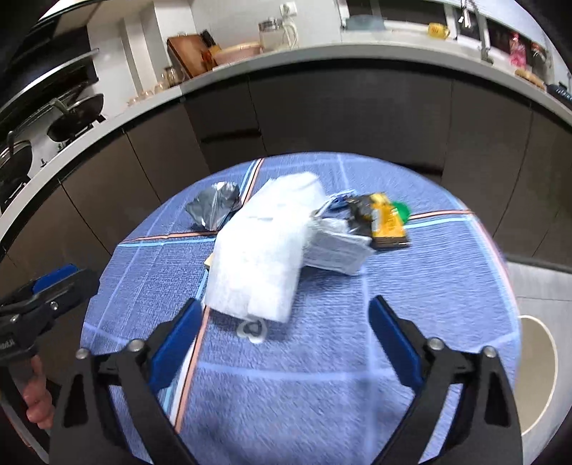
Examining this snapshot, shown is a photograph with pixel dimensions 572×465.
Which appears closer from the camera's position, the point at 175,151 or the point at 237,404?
the point at 237,404

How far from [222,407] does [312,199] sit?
195 mm

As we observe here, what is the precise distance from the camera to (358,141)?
2.158 ft

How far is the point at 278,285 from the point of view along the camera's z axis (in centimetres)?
15.5

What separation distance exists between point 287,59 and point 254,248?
66.9cm

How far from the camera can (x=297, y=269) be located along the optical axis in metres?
0.155

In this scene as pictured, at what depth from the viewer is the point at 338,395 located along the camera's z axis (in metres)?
0.124

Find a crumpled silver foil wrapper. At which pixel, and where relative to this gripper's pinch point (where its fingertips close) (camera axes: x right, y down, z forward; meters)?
[215, 207], offset (-0.091, -0.074, 0.133)

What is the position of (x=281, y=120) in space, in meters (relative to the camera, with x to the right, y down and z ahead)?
(-0.019, -0.418, 0.708)

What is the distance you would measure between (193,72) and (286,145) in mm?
819

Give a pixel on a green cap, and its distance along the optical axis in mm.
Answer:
(400, 211), 234 mm

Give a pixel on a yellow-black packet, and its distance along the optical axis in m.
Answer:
(383,222), 0.205 m

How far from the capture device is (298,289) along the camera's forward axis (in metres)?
0.198

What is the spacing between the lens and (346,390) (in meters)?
0.126

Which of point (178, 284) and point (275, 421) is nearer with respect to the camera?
point (275, 421)

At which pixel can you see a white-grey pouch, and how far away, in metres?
(336, 247), 0.168 metres

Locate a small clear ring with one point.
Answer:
(252,329)

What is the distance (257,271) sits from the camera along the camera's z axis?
0.537 feet

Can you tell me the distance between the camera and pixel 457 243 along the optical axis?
0.617 feet

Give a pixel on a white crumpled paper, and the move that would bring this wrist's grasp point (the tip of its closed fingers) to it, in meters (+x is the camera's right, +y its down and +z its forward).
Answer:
[265,250], offset (-0.018, -0.027, 0.037)

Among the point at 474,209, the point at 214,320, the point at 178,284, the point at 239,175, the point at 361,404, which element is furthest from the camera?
the point at 474,209

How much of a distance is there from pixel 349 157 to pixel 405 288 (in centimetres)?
26.2

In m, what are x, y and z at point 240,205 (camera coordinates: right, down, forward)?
(-0.066, -0.046, 0.303)
